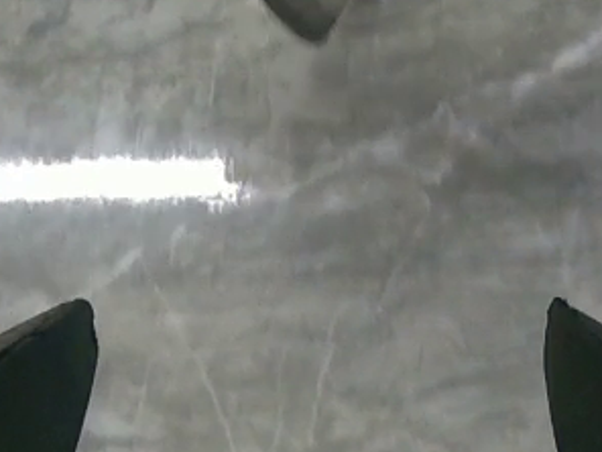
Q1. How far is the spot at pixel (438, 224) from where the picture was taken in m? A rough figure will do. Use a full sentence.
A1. From the lens, the spot at pixel (438, 224) is about 0.20 meters away.

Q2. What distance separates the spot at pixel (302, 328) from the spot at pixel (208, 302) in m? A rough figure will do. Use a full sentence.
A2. The spot at pixel (208, 302) lies at a distance from the spot at pixel (302, 328) of about 0.03 meters.

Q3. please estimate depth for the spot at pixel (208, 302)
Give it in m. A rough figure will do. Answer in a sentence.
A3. The camera's distance to the spot at pixel (208, 302) comes out to 0.22 meters.

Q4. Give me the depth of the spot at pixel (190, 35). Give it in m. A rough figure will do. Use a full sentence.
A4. The spot at pixel (190, 35) appears at a camera distance of 0.19 meters.

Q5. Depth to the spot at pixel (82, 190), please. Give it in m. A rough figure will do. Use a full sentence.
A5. Relative to the camera, the spot at pixel (82, 190) sits at a depth of 0.21 meters.

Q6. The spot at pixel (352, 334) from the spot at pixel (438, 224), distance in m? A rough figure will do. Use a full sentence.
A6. The segment joining the spot at pixel (352, 334) and the spot at pixel (438, 224) has a length of 0.04 meters.

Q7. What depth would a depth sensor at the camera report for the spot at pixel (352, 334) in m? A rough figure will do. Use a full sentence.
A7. The camera is separated from the spot at pixel (352, 334) by 0.22 meters.

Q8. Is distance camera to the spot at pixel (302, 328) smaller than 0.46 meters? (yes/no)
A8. yes

